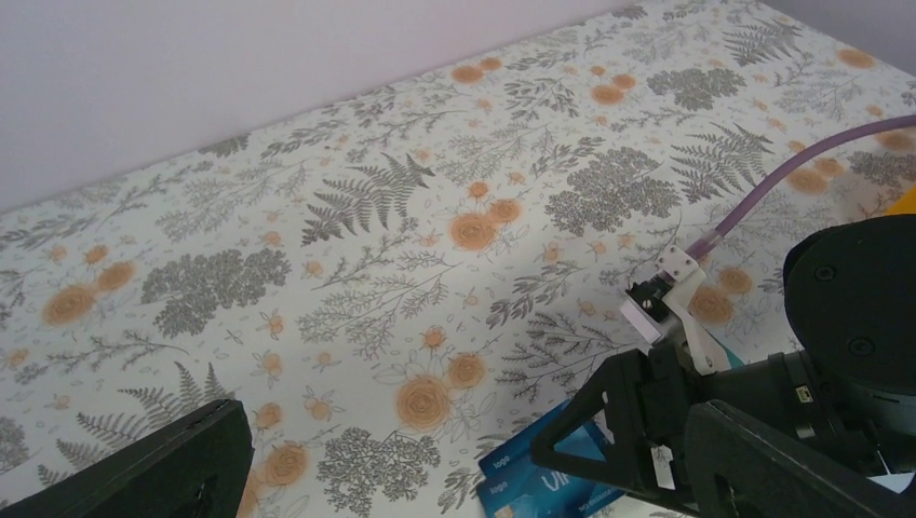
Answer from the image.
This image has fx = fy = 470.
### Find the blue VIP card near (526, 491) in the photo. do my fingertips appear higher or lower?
higher

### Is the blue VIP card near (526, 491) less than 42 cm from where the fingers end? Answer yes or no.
yes

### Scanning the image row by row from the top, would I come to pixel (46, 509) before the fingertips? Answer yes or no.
no

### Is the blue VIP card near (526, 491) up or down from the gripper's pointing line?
down

